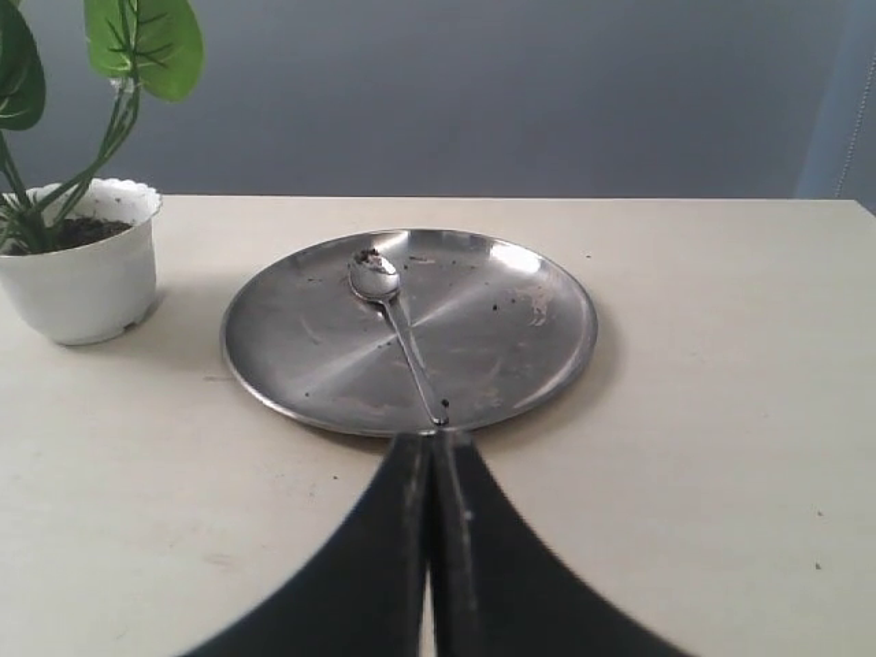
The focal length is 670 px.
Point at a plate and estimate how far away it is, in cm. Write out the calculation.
Location: (503, 322)
Endpoints: (224, 346), (596, 316)
Apparent size = √((596 − 224)² + (346 − 316)²) = 373 px
Physical size ≈ 25.4 cm
Depth = focal length × physical size / apparent size = 670 × 25.4 / 373 = 45.6 cm
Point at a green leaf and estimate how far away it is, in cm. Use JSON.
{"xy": [147, 41], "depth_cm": 40.2}
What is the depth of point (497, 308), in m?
0.50
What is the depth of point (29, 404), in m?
0.42
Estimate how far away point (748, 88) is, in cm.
87.6
